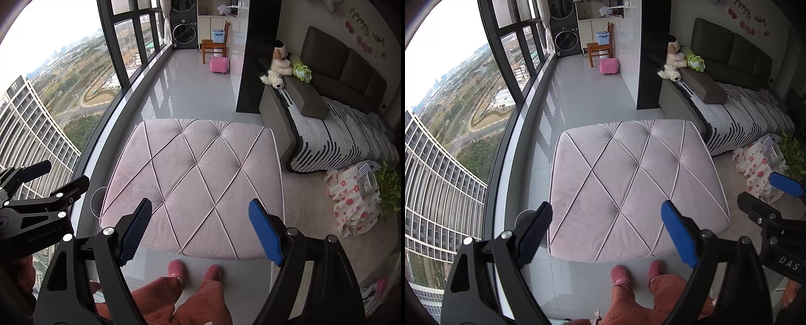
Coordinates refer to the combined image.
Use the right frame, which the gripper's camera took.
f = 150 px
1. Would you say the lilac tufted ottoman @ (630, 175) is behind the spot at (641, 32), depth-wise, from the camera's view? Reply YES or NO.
NO.
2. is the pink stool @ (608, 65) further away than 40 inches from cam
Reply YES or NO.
YES.
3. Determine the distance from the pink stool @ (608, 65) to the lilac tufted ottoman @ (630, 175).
Close to 209.9 centimeters.
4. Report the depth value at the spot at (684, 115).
The camera is 113.9 centimeters from the spot at (684, 115).
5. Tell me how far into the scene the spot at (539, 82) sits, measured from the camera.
About 183.5 centimeters from the camera.
